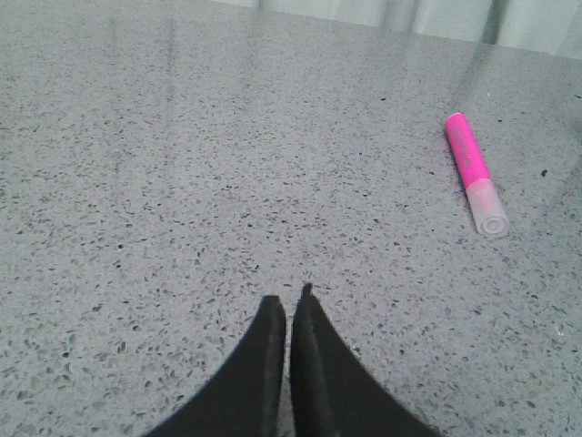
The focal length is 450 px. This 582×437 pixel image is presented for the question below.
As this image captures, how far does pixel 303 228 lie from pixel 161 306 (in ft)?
0.257

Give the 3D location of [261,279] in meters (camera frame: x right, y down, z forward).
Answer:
(-0.013, 0.033, 0.187)

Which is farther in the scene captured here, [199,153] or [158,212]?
[199,153]

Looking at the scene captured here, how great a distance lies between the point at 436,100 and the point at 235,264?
0.276 meters

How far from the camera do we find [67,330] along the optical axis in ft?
0.509

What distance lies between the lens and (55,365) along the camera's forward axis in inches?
5.69

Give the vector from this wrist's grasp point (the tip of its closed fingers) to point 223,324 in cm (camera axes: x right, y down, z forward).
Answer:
(-2.5, 1.3, 5.0)

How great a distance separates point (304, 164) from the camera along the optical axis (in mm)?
270

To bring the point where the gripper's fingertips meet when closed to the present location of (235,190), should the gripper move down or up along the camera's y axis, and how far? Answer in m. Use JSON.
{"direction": "up", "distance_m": 0.038}

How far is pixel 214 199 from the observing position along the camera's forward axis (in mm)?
227

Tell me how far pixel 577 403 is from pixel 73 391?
0.171 meters

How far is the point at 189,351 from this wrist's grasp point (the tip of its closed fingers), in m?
0.055

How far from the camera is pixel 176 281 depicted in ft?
0.590

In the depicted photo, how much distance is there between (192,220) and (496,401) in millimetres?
143

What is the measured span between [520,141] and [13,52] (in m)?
0.392

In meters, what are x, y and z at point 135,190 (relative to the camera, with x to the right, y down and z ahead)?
(-0.078, -0.005, 0.224)

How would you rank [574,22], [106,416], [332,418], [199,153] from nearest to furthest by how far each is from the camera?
[332,418] < [106,416] < [199,153] < [574,22]

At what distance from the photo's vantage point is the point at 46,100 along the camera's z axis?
28.8 centimetres

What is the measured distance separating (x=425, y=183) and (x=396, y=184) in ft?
0.064

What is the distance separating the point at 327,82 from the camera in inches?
15.35

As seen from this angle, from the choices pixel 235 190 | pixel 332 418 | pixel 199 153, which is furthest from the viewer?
pixel 199 153

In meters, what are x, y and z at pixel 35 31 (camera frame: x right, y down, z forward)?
(-0.218, -0.144, 0.385)

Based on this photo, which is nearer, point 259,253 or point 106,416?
point 106,416

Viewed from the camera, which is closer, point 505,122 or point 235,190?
point 235,190

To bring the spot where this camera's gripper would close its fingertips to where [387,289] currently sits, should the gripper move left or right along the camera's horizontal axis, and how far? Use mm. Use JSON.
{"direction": "right", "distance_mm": 42}

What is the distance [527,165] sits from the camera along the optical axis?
1.031 feet

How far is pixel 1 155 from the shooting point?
0.233 m
